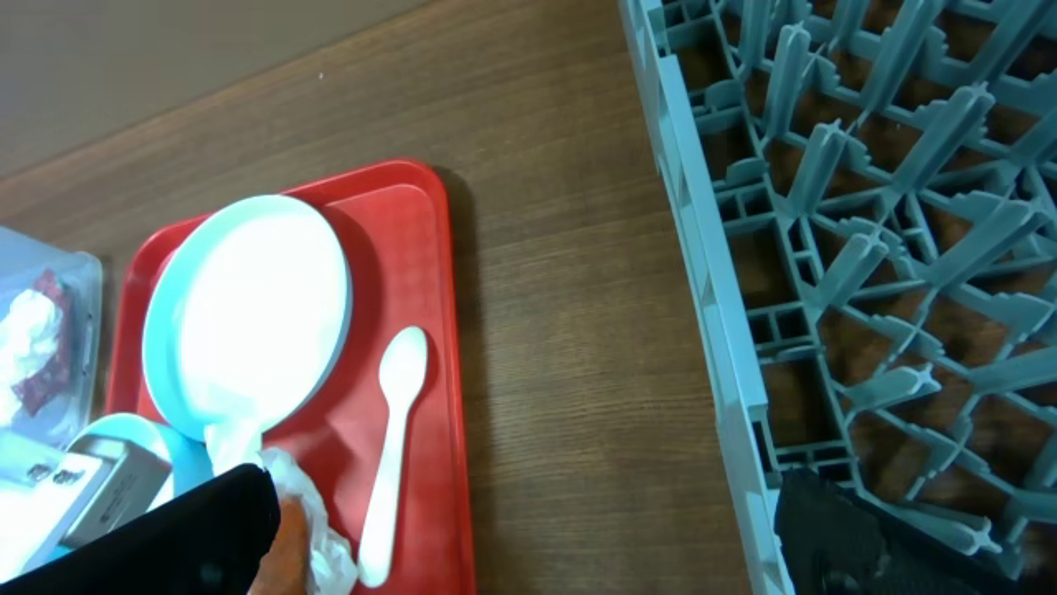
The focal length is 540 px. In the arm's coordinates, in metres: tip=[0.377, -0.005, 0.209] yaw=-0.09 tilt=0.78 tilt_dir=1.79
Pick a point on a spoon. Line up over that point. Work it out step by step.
Spoon: at (402, 371)
Where the gripper would land: (635, 473)
Offset right in the image ≈ -0.143 m
Offset up in the image ≈ 0.060 m
Image right, in the arm's axes = (cos(yaw), sin(yaw)) = (cos(-0.09), sin(-0.09)) = (0.996, -0.090)
Image up, in the arm's axes = (-sin(yaw), cos(yaw)) = (0.090, 0.996)
Move = offset right · image right + offset up · image up = -0.143 · (0.996, -0.090) + 0.060 · (0.090, 0.996) = (-0.137, 0.073) m
New position = tip + move = (0.377, -0.005) + (-0.137, 0.073) = (0.240, 0.068) m
Distance to move = √((-0.137)² + 0.073²) = 0.155 m
Lined up before moving (within 0.02 m)? 0.155 ≥ 0.02, so no
